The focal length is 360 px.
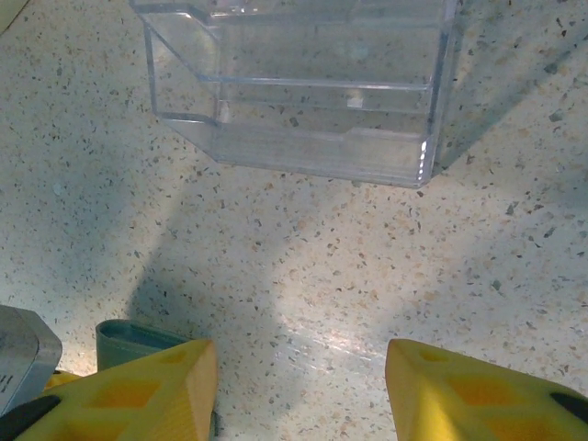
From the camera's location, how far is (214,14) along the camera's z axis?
0.171m

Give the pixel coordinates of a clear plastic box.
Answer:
[294, 92]

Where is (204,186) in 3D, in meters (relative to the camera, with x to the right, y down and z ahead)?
(-0.048, -0.020, 0.189)

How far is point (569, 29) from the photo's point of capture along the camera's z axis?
0.125m

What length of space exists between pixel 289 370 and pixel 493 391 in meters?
0.135

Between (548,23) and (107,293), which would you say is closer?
(548,23)

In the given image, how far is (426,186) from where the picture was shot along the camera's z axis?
0.151 meters

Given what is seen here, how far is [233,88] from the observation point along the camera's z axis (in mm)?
174

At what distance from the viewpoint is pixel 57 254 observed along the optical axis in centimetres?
23.9

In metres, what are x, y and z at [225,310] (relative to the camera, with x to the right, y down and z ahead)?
(-0.038, 0.048, 0.198)

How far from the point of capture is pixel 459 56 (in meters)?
0.138

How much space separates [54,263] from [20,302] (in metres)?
0.054

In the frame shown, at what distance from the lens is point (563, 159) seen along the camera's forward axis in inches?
5.20

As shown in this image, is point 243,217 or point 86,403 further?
point 243,217

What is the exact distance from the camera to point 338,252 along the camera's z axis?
0.169 meters

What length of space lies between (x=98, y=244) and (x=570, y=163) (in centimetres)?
24.5

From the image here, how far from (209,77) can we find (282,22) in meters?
0.044

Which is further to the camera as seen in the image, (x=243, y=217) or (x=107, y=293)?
(x=107, y=293)
